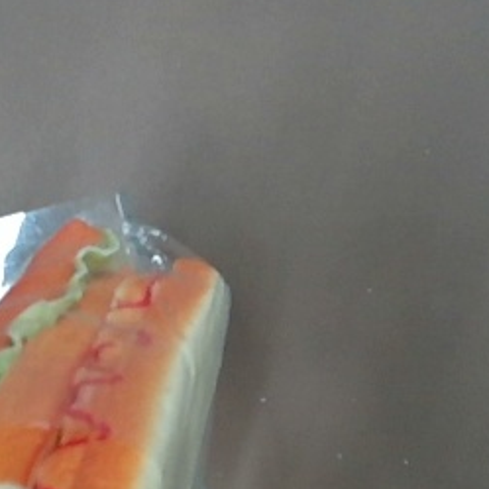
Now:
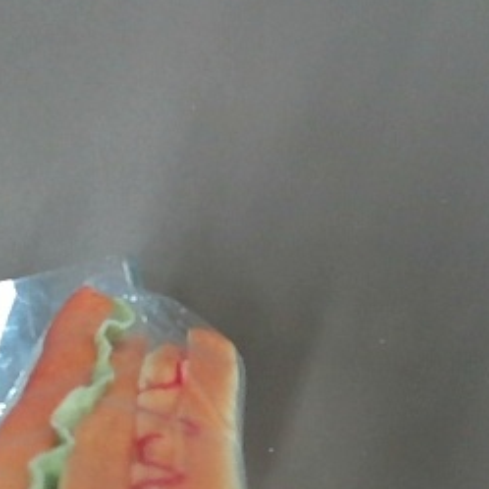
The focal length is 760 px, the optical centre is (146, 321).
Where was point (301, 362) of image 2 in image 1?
[291, 312]
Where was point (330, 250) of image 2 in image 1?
[318, 201]
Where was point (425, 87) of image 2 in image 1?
[407, 38]
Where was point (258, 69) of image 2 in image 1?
[243, 23]
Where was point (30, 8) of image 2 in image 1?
out of view
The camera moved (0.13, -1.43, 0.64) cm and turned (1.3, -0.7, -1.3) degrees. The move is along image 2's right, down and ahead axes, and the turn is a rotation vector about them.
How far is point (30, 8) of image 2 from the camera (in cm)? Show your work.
Match in image 1: out of view, so can't triangulate
Depth by eye: about 35.4 cm
